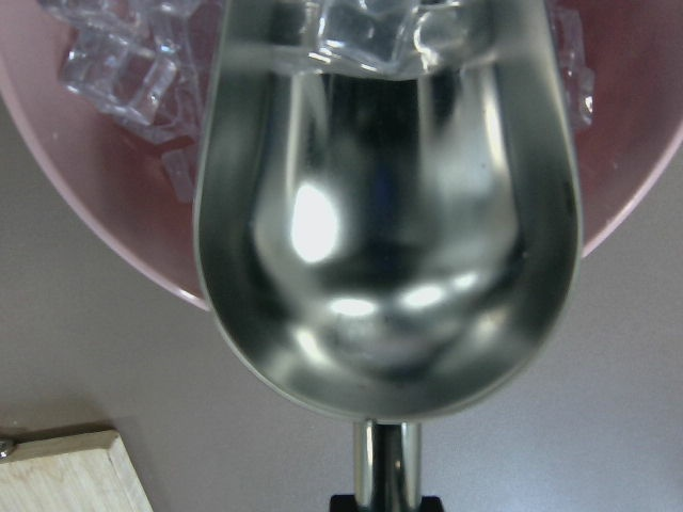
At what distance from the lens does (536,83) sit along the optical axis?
14.4 cm

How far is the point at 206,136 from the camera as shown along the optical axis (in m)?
0.141

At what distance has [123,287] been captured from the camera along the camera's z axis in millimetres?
257

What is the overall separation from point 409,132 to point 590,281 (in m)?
0.172

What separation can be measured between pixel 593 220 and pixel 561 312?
4.8 cm

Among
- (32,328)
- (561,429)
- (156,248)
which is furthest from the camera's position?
(561,429)

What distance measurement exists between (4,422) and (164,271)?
0.209 m

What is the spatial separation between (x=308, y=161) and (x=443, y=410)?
0.259 ft

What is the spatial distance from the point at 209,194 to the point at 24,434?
0.802 feet

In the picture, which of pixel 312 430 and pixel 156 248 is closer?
pixel 156 248

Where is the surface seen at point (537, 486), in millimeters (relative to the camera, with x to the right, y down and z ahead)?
(126, 150, 318)

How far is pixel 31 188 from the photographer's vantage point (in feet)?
0.776

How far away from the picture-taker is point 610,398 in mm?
294

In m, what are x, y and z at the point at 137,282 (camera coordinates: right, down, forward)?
(-0.107, 0.014, 0.257)

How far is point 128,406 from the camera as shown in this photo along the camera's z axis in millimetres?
284

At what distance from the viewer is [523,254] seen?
0.141m

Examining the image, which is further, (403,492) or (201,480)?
(201,480)

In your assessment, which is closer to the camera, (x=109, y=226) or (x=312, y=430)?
(x=109, y=226)

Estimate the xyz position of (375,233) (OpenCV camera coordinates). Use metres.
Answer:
(0.009, -0.006, 0.143)

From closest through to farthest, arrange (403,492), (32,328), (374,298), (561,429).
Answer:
1. (403,492)
2. (374,298)
3. (32,328)
4. (561,429)

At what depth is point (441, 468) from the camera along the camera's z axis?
310 millimetres

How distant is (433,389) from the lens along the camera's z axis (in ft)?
0.417

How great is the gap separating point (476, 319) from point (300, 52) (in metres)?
0.093
